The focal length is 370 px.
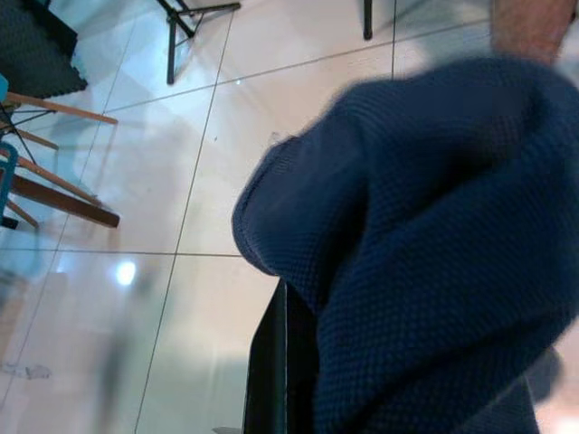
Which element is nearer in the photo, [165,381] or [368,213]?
[368,213]

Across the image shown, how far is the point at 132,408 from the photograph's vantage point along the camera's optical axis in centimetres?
90.6

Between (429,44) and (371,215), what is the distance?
3.234 feet

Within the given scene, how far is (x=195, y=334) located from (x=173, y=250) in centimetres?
25.1

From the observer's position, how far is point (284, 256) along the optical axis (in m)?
0.070

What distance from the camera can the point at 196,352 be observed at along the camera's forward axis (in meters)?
0.882

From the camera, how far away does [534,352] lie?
6.1cm

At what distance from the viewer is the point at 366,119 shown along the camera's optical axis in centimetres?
6.3

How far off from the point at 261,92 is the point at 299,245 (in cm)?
108.2

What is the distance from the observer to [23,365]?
3.699 feet

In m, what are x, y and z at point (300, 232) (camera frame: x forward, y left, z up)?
(0.067, -0.002, -0.004)

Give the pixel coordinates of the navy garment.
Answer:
[434,227]

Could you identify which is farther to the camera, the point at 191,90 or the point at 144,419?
the point at 191,90

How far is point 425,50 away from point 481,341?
98.2 cm

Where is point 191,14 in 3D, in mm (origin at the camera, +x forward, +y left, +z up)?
(1284, 342, 700)

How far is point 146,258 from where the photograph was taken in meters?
1.061

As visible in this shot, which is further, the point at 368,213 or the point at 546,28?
the point at 546,28

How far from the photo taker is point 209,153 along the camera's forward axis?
1.093m
